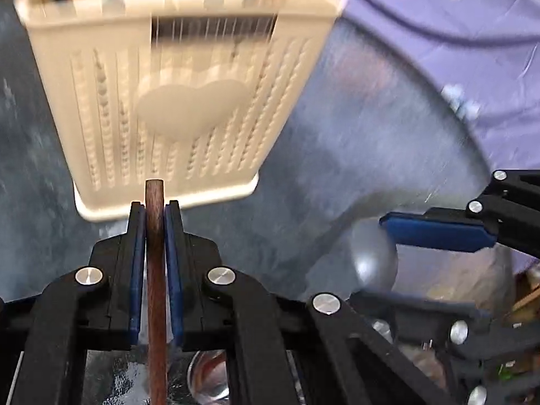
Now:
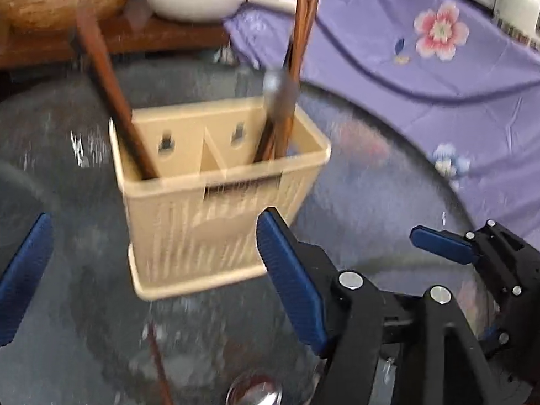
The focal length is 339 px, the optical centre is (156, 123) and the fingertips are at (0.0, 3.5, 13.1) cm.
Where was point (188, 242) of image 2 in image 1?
[136, 127]
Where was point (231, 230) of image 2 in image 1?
[200, 117]
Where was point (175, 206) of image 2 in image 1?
[107, 56]
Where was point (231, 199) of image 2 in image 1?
[195, 58]
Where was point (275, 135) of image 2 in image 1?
out of view
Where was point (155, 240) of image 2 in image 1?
[85, 117]
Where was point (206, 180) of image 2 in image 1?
[153, 7]
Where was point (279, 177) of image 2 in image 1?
[271, 25]
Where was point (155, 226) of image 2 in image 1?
[80, 88]
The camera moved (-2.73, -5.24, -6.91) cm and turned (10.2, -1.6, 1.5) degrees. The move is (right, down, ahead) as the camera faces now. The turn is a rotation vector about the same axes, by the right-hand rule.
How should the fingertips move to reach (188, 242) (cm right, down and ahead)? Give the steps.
In image 1: (136, 127)
Lens distortion: too large to triangulate
Estimated depth ≈ 22.8 cm
Right of the camera ≈ 2.3 cm
Down from the camera ≈ 8.4 cm
Offset = (right, down, depth) − fingertips = (2.3, 8.4, 22.8) − (0.0, 3.5, 13.1) = (2.3, 4.9, 9.7) cm
Between the fingers? no
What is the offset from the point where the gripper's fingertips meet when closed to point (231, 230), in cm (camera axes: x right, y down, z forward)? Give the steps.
In image 1: (200, 117)
Lens distortion: too large to triangulate
Estimated depth ≈ 23.1 cm
Right of the camera ≈ 5.4 cm
Down from the camera ≈ 7.7 cm
Offset = (right, down, depth) − fingertips = (5.4, 7.7, 23.1) − (0.0, 3.5, 13.1) = (5.4, 4.2, 10.0) cm
Between the fingers? no
